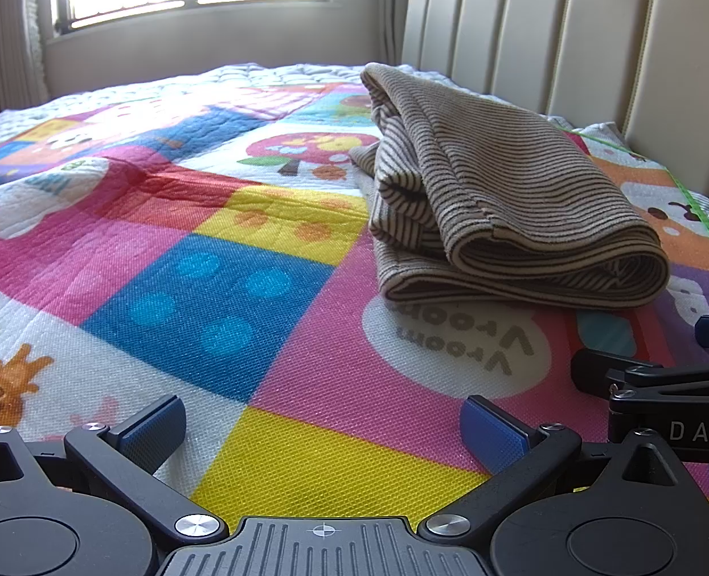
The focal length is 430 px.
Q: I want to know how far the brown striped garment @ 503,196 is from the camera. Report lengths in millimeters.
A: Maybe 201 millimeters.
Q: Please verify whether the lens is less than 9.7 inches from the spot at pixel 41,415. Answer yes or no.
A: Yes
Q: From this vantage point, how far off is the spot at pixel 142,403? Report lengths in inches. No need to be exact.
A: That's 6 inches.
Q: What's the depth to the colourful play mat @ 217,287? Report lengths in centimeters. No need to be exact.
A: I'd say 21 centimeters.
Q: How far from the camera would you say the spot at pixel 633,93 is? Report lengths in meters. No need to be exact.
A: The spot at pixel 633,93 sits about 0.47 meters away.
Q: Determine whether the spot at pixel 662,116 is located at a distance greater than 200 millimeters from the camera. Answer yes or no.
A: Yes
